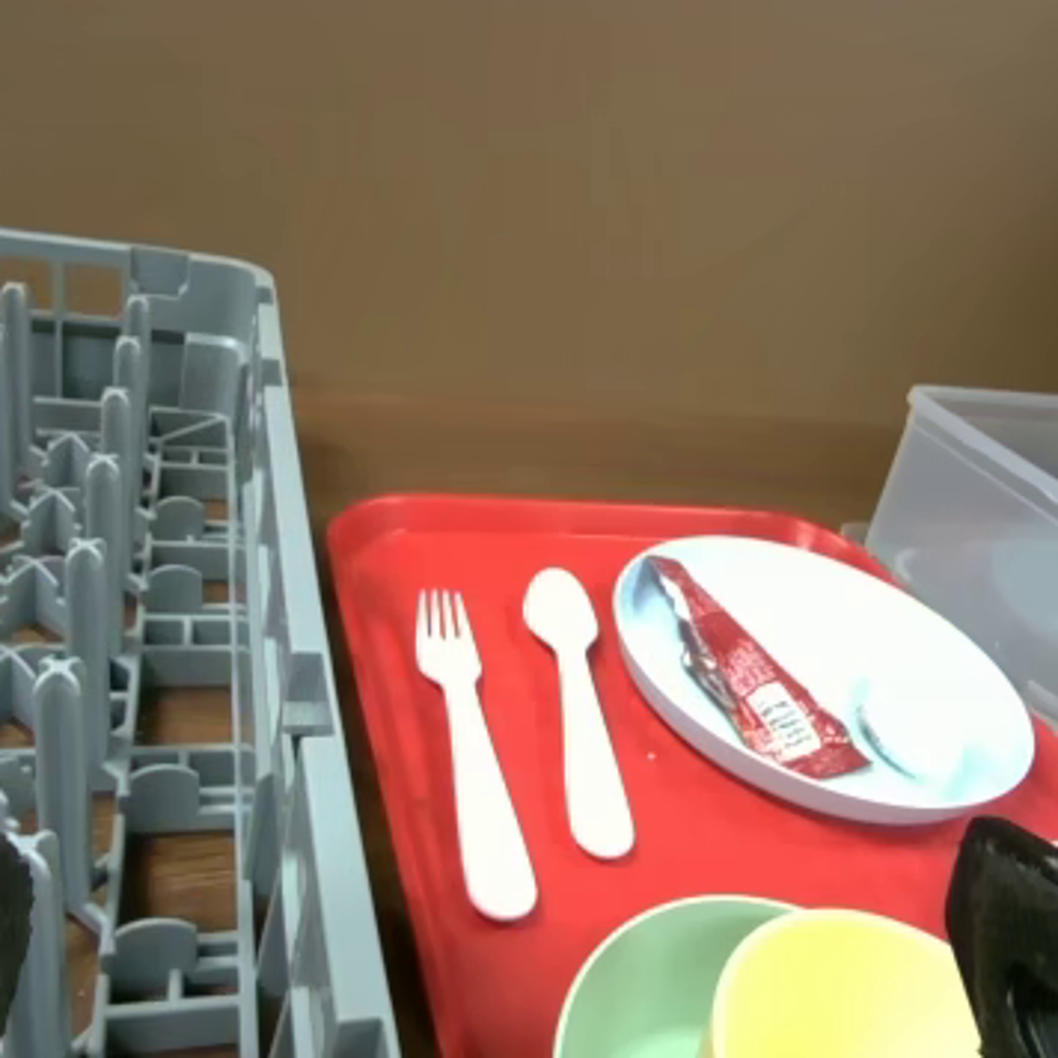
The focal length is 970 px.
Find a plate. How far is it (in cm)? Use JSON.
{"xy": [854, 637], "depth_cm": 46.4}
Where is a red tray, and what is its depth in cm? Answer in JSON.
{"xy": [729, 845], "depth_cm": 34.0}
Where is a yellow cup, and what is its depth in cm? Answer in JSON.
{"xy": [839, 985], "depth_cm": 20.2}
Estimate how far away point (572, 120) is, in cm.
58.1
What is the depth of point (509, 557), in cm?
47.8
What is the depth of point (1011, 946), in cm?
8.4
